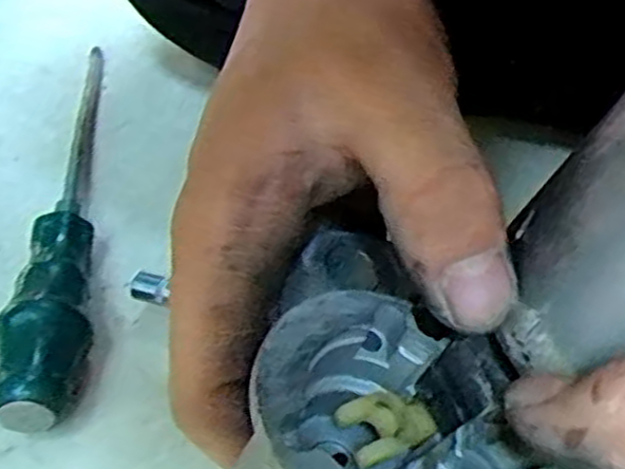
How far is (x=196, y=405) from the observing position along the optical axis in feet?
0.54

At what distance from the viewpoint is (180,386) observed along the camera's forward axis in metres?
0.17

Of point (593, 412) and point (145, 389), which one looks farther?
point (145, 389)

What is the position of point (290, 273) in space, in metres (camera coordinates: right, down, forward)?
(-0.005, 0.009, 0.177)

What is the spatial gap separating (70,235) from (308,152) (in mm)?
179

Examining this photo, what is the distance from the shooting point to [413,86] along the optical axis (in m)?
0.15

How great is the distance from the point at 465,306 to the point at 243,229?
4.9 centimetres

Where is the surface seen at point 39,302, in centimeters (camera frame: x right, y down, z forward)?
(-10.1, 2.5, 29.3)

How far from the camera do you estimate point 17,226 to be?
0.36m

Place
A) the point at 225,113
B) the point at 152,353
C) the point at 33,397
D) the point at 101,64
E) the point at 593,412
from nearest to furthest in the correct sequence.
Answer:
the point at 593,412 < the point at 225,113 < the point at 33,397 < the point at 152,353 < the point at 101,64

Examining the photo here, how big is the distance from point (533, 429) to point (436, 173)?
49 millimetres

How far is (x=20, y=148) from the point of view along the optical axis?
40.1cm

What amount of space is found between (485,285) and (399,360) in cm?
2.5

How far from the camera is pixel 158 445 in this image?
287mm

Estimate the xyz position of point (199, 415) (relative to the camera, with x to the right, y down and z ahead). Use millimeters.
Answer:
(-24, 38, 166)

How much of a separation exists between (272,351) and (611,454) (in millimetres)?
60

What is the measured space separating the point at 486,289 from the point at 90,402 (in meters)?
0.19

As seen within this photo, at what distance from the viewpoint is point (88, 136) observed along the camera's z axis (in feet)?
1.24

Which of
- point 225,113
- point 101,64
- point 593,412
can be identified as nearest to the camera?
point 593,412

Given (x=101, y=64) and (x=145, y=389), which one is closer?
(x=145, y=389)

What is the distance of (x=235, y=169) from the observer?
0.17m

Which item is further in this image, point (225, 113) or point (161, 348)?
point (161, 348)

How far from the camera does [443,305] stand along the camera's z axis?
0.15m
